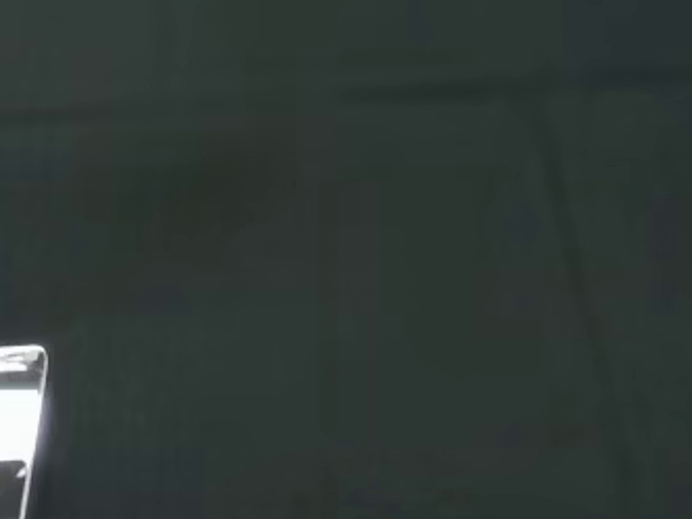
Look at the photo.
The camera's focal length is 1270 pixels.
Query: How far from point (438, 178) is point (386, 159) (inches)?
Result: About 1.2 inches
Query: Camera distance of point (522, 196) (inches)?
Result: About 24.1 inches
Query: How far off is point (522, 196) from point (26, 149) (inches)?
Result: About 9.9 inches
